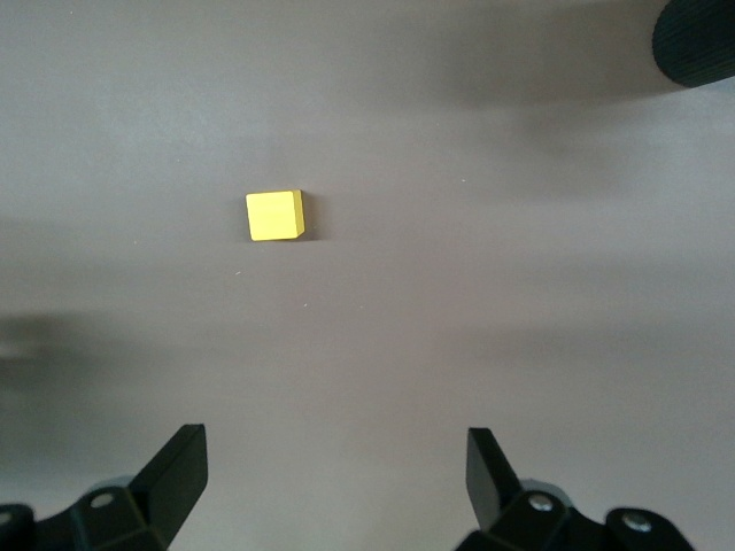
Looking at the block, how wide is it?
Somewhere near 2 in.

